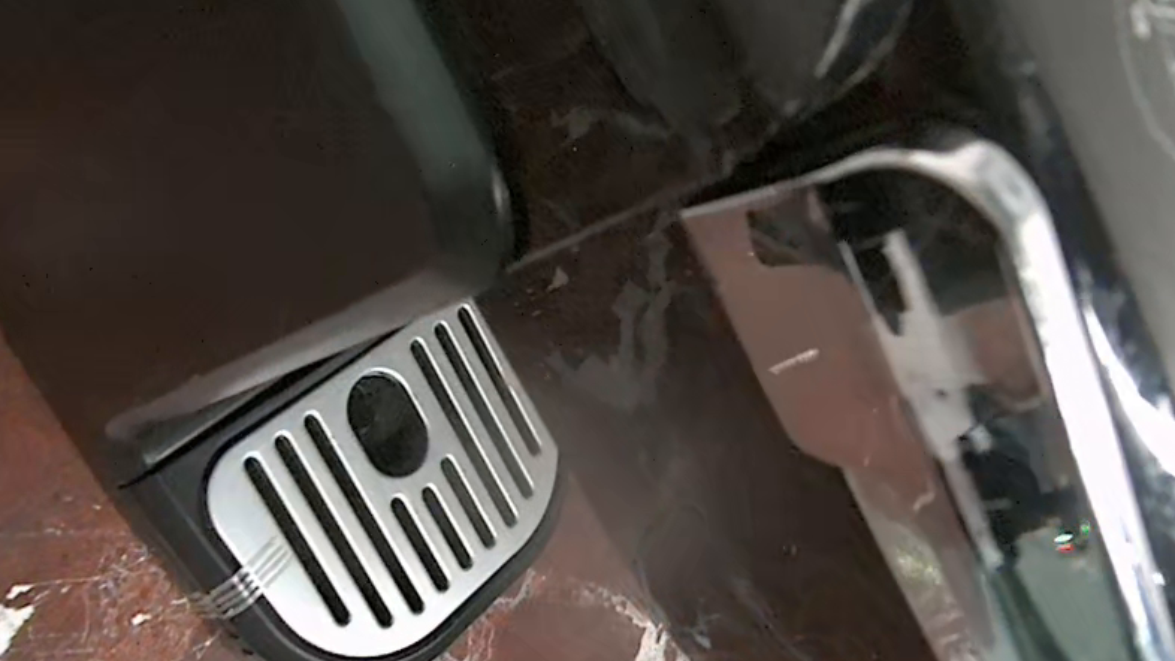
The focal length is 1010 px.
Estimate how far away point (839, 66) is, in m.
0.08
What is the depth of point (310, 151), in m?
0.12
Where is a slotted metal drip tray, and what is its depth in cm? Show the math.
Location: (386, 494)
Edge pixels: (302, 396), (452, 621)
Size in the image = √((452 - 302)² + (621 - 396)²) = 270 px
True size ≈ 7.1 cm
Depth = focal length · true size / size in the image = 1010 · 7.1 / 270 = 26.6 cm
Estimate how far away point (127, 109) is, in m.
0.14
